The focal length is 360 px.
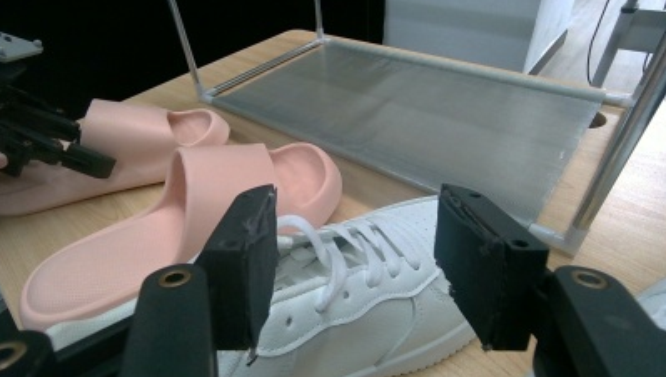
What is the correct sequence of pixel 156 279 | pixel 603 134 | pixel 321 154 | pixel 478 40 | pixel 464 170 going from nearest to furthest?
pixel 156 279 < pixel 321 154 < pixel 464 170 < pixel 603 134 < pixel 478 40

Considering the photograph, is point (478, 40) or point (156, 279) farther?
point (478, 40)

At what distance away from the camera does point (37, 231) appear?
0.339m

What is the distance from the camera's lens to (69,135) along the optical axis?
1.145 ft

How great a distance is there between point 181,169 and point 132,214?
0.106 meters

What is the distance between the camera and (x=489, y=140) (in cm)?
38.7

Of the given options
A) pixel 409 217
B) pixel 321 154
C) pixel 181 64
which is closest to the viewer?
pixel 409 217

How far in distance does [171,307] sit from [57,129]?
1.248ft

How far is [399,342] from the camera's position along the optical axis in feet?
0.613

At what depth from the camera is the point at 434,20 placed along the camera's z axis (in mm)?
1732

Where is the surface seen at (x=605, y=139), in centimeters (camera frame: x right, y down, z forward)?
(28.1, -5.1, 37.7)

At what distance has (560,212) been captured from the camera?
307mm

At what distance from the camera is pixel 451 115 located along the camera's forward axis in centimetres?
43.2

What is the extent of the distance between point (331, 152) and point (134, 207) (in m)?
0.207

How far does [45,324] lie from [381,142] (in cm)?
32.7

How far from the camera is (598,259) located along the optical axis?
0.270 metres

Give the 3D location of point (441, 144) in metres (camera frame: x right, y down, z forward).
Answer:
(0.116, -0.047, 0.390)

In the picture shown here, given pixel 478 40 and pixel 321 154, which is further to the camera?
pixel 478 40

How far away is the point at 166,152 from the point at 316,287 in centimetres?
27.7

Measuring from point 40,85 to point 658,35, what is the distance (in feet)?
6.648

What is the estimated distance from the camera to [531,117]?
0.415 metres

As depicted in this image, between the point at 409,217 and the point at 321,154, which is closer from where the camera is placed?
the point at 409,217

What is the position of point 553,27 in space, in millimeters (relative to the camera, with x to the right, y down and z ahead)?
(1076, -788, 1785)
